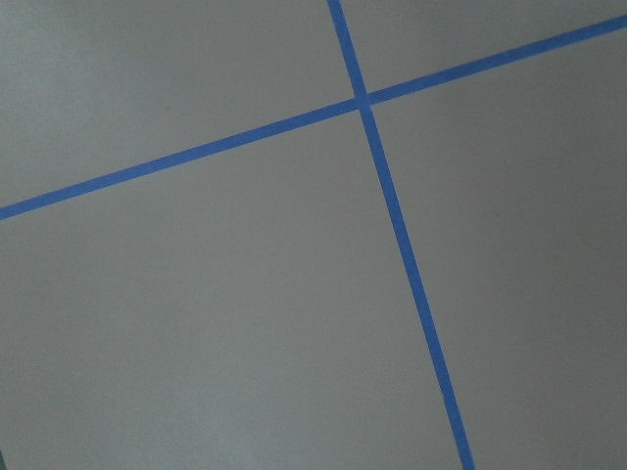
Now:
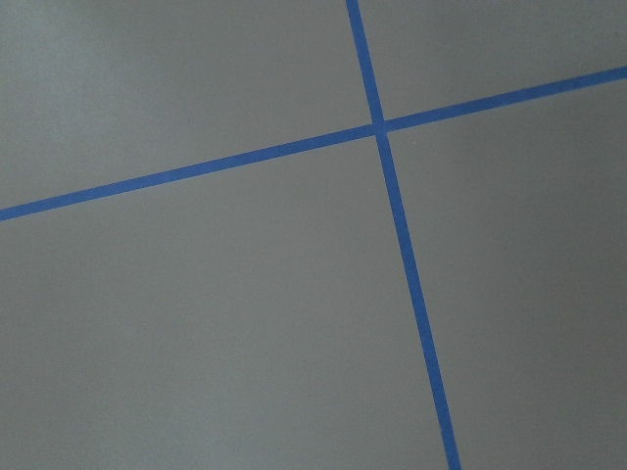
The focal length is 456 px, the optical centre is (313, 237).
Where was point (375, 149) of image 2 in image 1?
[360, 123]
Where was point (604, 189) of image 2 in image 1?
[594, 148]
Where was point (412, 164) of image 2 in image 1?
[399, 137]
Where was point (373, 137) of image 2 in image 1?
[357, 111]
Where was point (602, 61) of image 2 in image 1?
[587, 15]
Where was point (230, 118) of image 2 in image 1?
[209, 103]
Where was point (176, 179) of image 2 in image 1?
[160, 169]
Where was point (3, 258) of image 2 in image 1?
out of view
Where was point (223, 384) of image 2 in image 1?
[226, 370]
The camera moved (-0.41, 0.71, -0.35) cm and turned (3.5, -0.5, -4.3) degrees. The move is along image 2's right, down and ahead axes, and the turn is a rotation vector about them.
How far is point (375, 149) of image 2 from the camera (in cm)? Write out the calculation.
In image 1: (360, 123)
Lens distortion: small
Without the rotation = (360, 123) rotated by (-3.5, 0.5, 4.3) degrees = (371, 156)
Parallax in y = 156 − 149 = 7 px, too small to triangulate
Depth ≈ 38.5 cm
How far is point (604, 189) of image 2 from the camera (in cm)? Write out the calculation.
In image 1: (594, 148)
Lens distortion: small
Without the rotation = (594, 148) rotated by (-3.5, 0.5, 4.3) degrees = (602, 197)
Parallax in y = 197 − 189 = 8 px, too small to triangulate
Depth ≈ 37.0 cm
